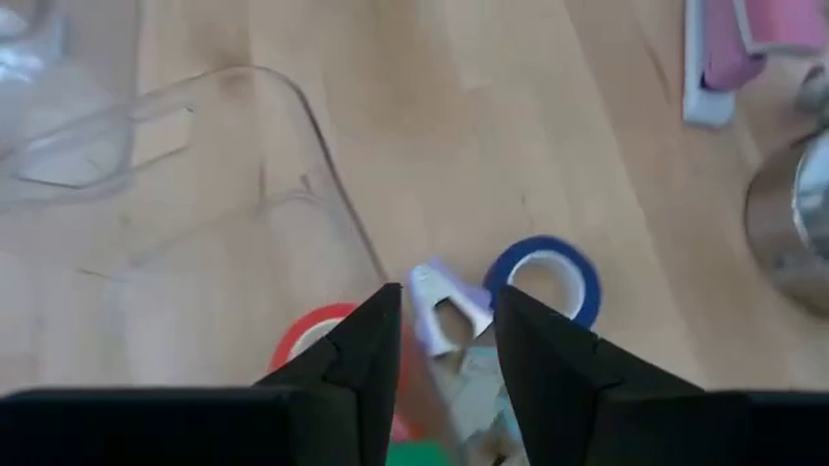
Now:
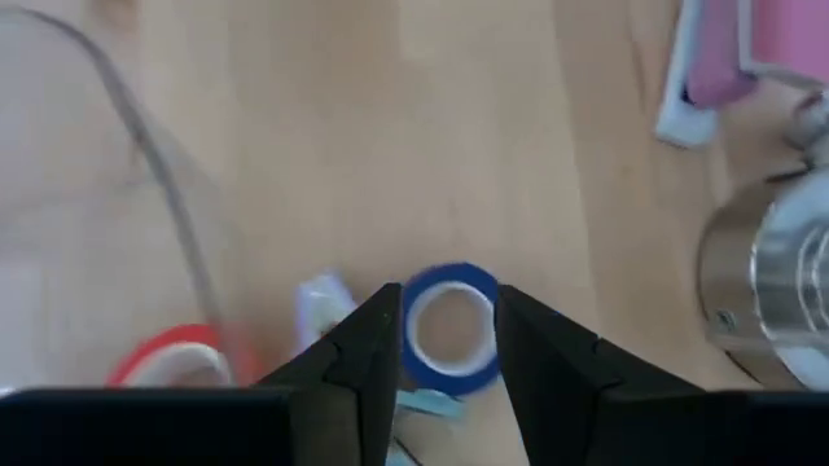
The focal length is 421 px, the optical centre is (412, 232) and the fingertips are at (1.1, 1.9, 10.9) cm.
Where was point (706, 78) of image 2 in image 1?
[719, 63]
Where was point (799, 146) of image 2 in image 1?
[815, 110]
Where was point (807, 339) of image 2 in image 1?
out of view
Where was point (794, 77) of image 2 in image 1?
[792, 50]
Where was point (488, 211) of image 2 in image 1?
[554, 196]
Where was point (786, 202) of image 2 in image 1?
[813, 159]
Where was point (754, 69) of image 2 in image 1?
[758, 49]
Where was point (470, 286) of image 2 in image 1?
[555, 254]
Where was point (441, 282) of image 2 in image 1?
[530, 250]
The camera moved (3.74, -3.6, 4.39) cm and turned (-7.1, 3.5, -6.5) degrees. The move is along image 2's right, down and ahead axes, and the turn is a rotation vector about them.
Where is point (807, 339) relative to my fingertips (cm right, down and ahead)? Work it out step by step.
Match in image 1: out of view, so can't triangulate
Estimated depth ≈ 20.1 cm
Right of the camera ≈ 19.1 cm
Down from the camera ≈ 5.2 cm
Offset = (right, down, depth) − fingertips = (19.1, 5.2, 20.1) − (1.1, 1.9, 10.9) = (18.0, 3.3, 9.2) cm
Between the fingers? no
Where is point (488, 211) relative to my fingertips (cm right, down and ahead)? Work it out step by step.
Match in image 1: (554, 196)
Lens distortion: small
With the camera's turn undone = (554, 196) rotated by (7.1, -3.5, 6.5) degrees = (534, 159)
Disparity in y = 159 − 211 = -52 px
Pixels from centre = 159 − 232 = -73 px
Depth = (focal length × move down − pixels from centre × move ahead) / disparity = (421 × (-3.6) − (-73) × 4.39) / (-52) = (-1515.6 − (-320.47)) / (-52) = -1195.13 / (-52) = 23.0 cm
Right of the camera = (x − centre x) × depth / focal length = (488 − 412) × 23.0 / 421 = 4.2 cm
Down from the camera = (y − centre y) × depth / focal length = (211 − 232) × 23.0 / 421 = -1.1 cm
Offset = (right, down, depth) − fingertips = (4.2, -1.1, 23.0) − (1.1, 1.9, 10.9) = (3.1, -3.0, 12.1) cm
Between the fingers? no
